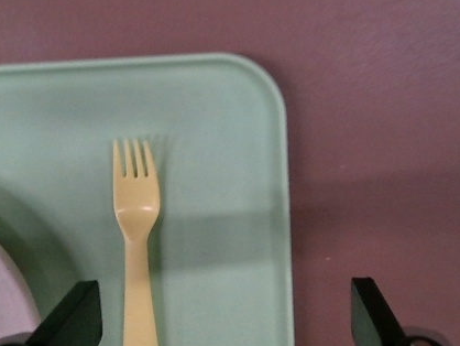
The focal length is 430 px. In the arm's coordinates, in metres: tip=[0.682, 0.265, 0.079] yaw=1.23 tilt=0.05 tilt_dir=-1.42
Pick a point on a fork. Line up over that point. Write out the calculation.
Fork: at (135, 184)
Going straight down, the gripper lands at: (239, 220)
Offset right in the picture ≈ -0.055 m
Offset up in the picture ≈ 0.022 m
Picture right, in the arm's axes = (cos(yaw), sin(yaw)) = (cos(1.23), sin(1.23)) = (0.334, 0.942)
Picture up, in the arm's axes = (-sin(yaw), cos(yaw)) = (-0.942, 0.334)
Move = offset right · picture right + offset up · picture up = -0.055 · (0.334, 0.942) + 0.022 · (-0.942, 0.334) = (-0.039, -0.044) m
Goal = tip + move = (0.682, 0.265) + (-0.039, -0.044) = (0.643, 0.221) m
Distance to move = √((-0.039)² + (-0.044)²) = 0.059 m
Lined up to begin with (within 0.02 m)? 0.059 ≥ 0.02, so no
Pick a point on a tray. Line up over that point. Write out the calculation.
Tray: at (8, 144)
Going straight down, the gripper lands at: (239, 220)
Offset right in the picture ≈ -0.125 m
Offset up in the picture ≈ 0.044 m
Picture right, in the arm's axes = (cos(yaw), sin(yaw)) = (cos(1.23), sin(1.23)) = (0.334, 0.942)
Picture up, in the arm's axes = (-sin(yaw), cos(yaw)) = (-0.942, 0.334)
Move = offset right · picture right + offset up · picture up = -0.125 · (0.334, 0.942) + 0.044 · (-0.942, 0.334) = (-0.083, -0.103) m
Goal = tip + move = (0.682, 0.265) + (-0.083, -0.103) = (0.599, 0.162) m
Distance to move = √((-0.083)² + (-0.103)²) = 0.132 m
Lined up to begin with (within 0.02 m)? 0.132 ≥ 0.02, so no
